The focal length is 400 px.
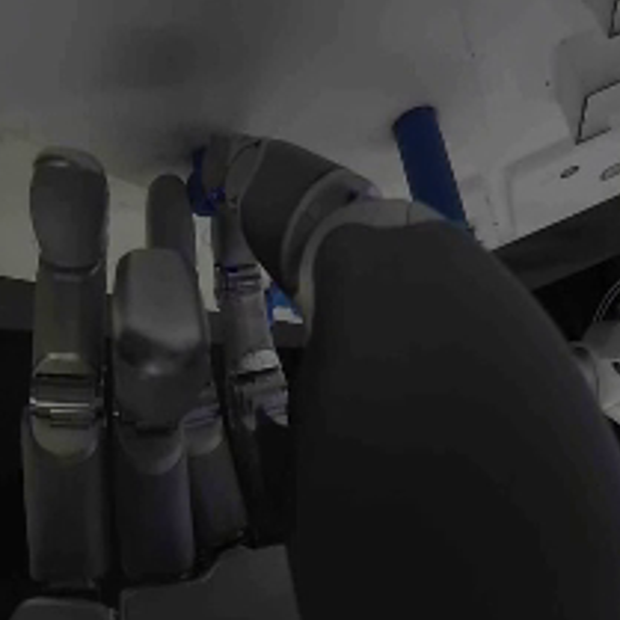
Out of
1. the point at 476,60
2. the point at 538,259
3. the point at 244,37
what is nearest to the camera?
the point at 244,37

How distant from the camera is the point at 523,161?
0.658ft

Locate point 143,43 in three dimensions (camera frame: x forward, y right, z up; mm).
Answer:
(79, -38, 49)

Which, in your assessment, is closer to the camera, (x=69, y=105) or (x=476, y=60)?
(x=69, y=105)

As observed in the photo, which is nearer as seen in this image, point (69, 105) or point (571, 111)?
point (69, 105)

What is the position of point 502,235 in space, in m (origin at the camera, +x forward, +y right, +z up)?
(0.318, 0.166, 0.051)

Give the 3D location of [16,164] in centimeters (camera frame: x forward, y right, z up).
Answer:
(11.2, -10.1, 3.9)

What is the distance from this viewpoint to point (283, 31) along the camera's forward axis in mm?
87

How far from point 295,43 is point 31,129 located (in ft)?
0.238

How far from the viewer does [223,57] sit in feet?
0.294

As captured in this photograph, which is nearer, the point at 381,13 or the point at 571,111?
the point at 381,13

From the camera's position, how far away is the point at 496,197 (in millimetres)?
233

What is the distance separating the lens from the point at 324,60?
0.322 ft

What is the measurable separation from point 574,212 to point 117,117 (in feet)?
1.210

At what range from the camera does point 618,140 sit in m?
0.183

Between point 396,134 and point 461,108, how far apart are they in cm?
2.6

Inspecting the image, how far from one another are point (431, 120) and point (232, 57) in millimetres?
68

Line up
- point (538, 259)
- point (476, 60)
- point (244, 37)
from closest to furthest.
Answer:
point (244, 37)
point (476, 60)
point (538, 259)

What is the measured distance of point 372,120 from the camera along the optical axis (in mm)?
124

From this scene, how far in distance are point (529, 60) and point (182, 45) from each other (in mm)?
126

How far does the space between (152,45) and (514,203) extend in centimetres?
24.1

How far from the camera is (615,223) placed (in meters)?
0.402

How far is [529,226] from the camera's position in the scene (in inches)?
12.51
